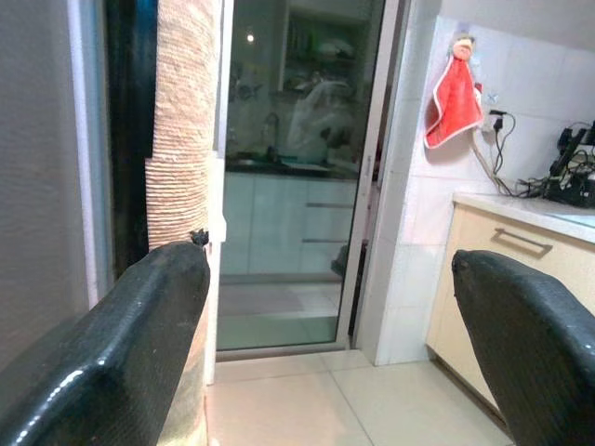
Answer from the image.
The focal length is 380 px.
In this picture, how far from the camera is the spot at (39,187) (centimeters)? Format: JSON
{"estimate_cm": 14.6}
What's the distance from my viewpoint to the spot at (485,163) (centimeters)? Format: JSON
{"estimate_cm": 135.6}
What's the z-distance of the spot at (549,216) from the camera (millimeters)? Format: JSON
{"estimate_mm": 1083}
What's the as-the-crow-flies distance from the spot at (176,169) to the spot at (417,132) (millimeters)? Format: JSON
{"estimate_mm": 1233}
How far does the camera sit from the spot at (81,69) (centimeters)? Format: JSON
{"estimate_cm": 14.0}
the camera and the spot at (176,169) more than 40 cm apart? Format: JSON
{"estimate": false}
